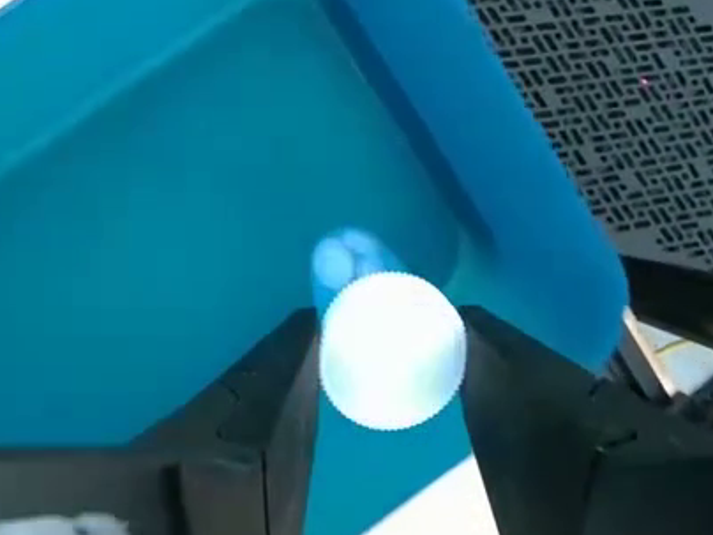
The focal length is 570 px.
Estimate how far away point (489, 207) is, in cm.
15.5
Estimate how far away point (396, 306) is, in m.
0.096
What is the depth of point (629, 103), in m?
0.474
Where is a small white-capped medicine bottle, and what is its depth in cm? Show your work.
Location: (390, 348)
Edges: (321, 334), (462, 322)
Apparent span = sqrt((462 - 321)**2 + (334 - 322)**2) = 142 px
Physical span ~ 2.4 cm
Distance = focal length * physical span / apparent span = 570 * 2.4 / 142 = 9.6 cm
